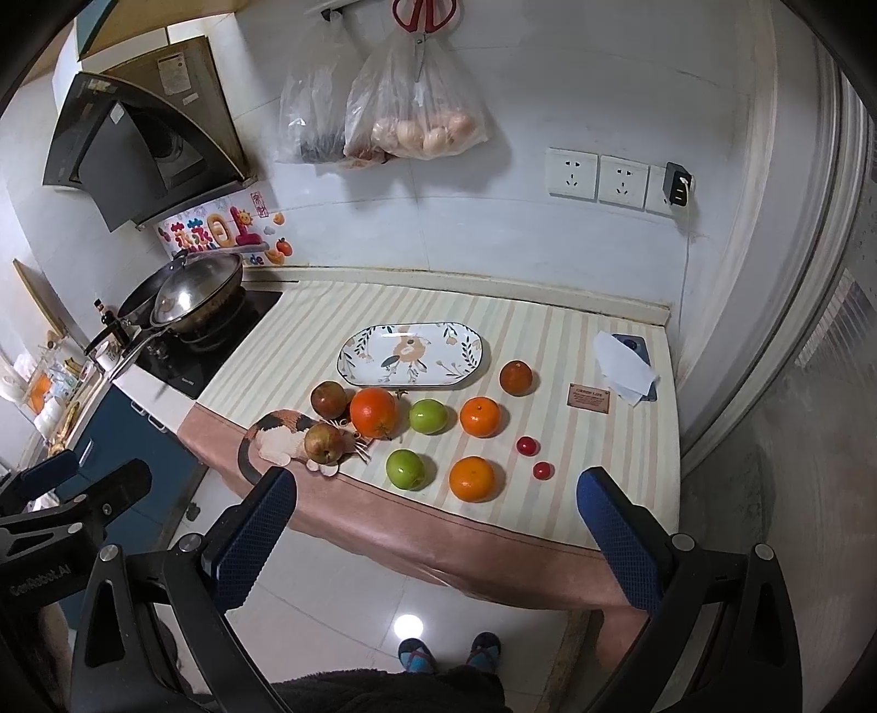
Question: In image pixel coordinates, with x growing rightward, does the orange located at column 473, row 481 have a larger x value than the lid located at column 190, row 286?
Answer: yes

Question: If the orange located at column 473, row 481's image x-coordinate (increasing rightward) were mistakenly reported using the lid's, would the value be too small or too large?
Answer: too small

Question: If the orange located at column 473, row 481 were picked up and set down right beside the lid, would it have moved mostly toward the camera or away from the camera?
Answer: away from the camera

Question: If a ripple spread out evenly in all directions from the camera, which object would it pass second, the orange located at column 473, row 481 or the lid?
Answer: the lid

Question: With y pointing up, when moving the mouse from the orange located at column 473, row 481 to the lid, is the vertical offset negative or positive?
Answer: positive

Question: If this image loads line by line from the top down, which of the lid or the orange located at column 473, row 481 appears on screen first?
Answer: the lid

